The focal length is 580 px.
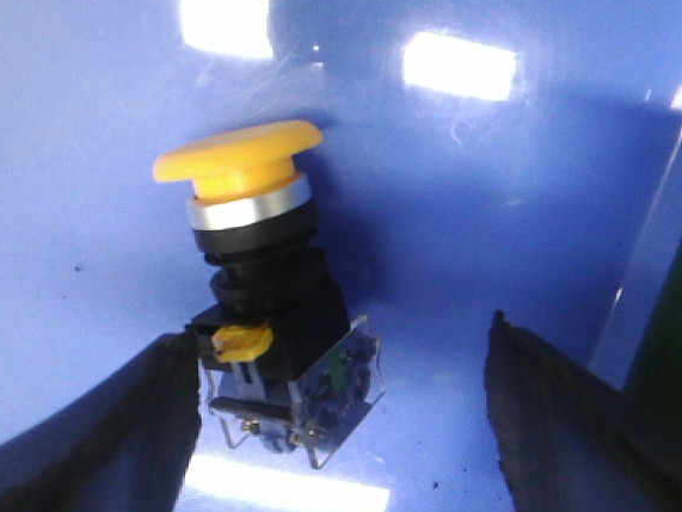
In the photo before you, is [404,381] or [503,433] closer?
[503,433]

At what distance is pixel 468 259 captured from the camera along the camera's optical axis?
15.5 cm

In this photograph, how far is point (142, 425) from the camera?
90 mm

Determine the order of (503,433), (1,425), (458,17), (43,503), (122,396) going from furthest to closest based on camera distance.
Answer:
1. (1,425)
2. (458,17)
3. (503,433)
4. (122,396)
5. (43,503)

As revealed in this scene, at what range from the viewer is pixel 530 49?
0.135 m

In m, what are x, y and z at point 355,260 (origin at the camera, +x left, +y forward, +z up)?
(-0.004, 0.157, -0.001)

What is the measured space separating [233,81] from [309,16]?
0.024m

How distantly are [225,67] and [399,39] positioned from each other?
0.140 ft

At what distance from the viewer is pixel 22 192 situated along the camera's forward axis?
157 mm

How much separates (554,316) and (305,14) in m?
0.100

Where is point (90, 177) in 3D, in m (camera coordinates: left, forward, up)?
(0.066, 0.154, 0.021)

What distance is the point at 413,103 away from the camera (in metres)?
0.142

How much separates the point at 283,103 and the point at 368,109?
2.1 centimetres

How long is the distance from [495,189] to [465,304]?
0.033 metres

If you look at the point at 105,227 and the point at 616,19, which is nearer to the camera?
the point at 616,19

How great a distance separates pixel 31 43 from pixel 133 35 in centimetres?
2.6

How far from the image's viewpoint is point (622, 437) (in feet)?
0.255

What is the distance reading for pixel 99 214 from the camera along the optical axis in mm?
158

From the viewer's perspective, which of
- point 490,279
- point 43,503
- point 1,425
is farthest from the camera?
point 1,425

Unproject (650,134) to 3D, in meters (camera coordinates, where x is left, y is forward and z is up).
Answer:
(-0.073, 0.139, 0.029)

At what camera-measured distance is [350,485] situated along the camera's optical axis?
0.605 ft

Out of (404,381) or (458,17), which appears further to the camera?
(404,381)

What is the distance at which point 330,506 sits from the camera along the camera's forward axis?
0.618ft
